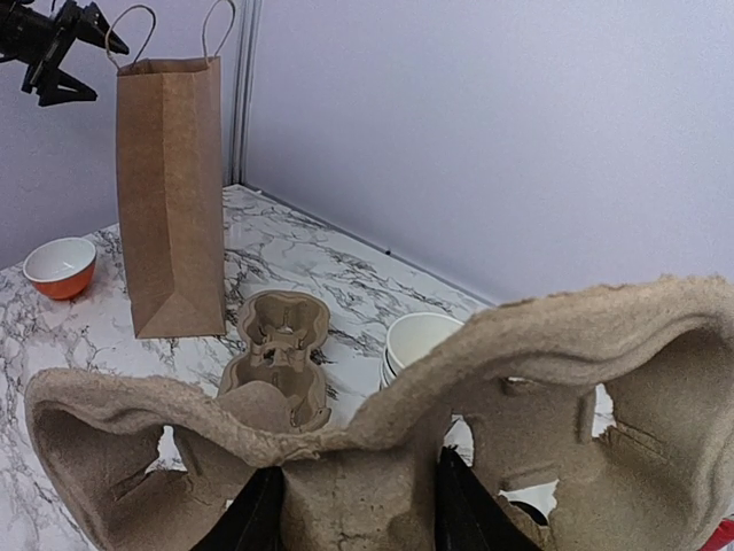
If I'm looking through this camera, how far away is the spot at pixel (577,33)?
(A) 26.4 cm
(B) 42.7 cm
(B) 42.7 cm
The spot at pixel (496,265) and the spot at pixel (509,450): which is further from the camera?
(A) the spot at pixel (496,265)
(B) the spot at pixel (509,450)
(A) the spot at pixel (496,265)
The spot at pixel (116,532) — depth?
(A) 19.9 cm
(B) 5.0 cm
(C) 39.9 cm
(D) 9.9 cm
(D) 9.9 cm
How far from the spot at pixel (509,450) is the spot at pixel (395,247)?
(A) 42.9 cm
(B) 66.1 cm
(B) 66.1 cm
